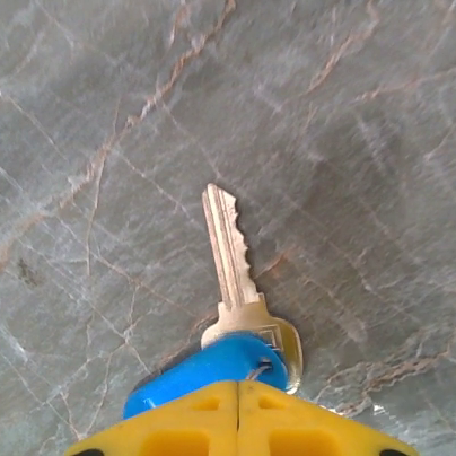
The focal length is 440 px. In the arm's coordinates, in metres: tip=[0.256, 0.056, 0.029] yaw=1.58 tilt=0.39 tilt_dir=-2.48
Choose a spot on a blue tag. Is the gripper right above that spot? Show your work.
Blue tag: pixel (196, 378)
Where the gripper would land: (253, 377)
Offset right in the picture ≈ -0.014 m
Offset up in the picture ≈ -0.002 m
Picture right, in the arm's axes = (cos(yaw), sin(yaw)) = (cos(1.58), sin(1.58)) = (-0.009, 1.000)
Picture up, in the arm's axes = (-sin(yaw), cos(yaw)) = (-1.000, -0.009)
Move = offset right * picture right + offset up * picture up = -0.014 * (-0.009, 1.000) + (-0.002) * (-1.000, -0.009) = (0.002, -0.014) m
Target = tip + move = (0.256, 0.056) + (0.002, -0.014) = (0.258, 0.042) m
Length of the move = sqrt(0.002^2 + (-0.014)^2) = 0.014 m
Lined up (within 0.02 m)? 0.014 < 0.02, so yes
